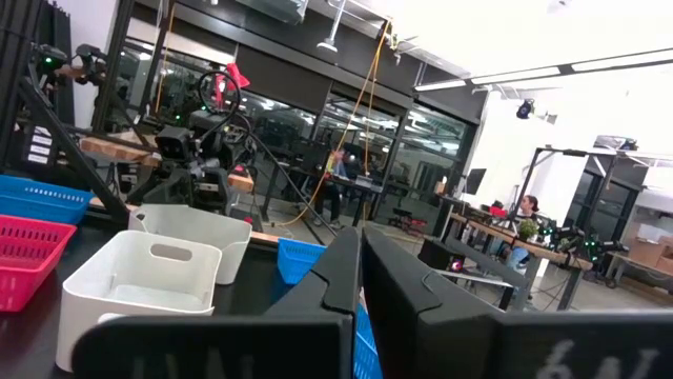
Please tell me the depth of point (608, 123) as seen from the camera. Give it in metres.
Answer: 3.769m.
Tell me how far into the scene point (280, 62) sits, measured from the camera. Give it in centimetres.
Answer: 442.5cm.
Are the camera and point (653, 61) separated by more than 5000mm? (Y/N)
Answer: N.
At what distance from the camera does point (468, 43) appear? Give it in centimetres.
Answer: 392.7cm.
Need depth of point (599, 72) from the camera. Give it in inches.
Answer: 119.4in.
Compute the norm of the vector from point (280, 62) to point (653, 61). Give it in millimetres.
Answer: 3696mm.
